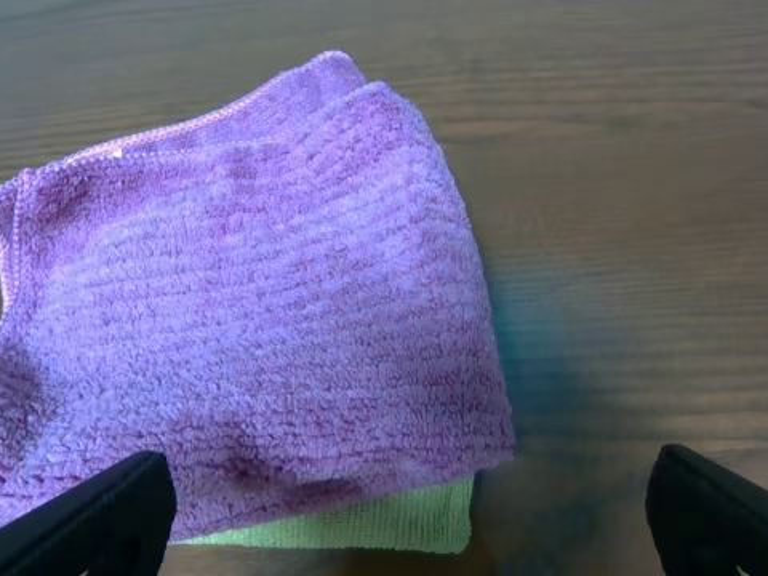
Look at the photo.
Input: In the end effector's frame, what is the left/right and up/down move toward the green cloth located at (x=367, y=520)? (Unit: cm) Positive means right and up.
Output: (-0.9, -5.8)
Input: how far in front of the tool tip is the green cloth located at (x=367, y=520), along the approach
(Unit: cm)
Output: 3.8
